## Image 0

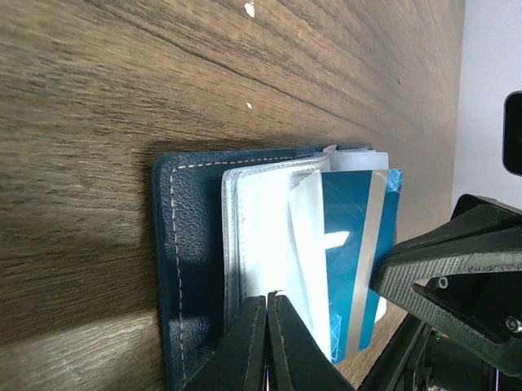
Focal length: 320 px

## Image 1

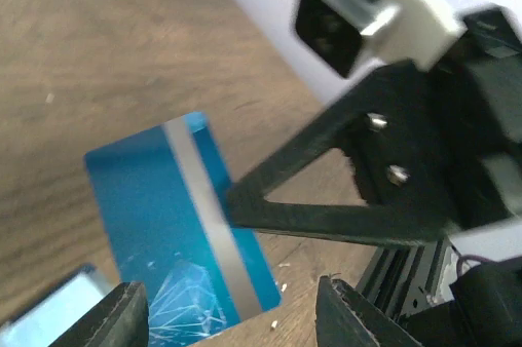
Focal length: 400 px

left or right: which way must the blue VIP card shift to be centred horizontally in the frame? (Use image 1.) Right.
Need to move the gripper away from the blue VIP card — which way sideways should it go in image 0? Left.
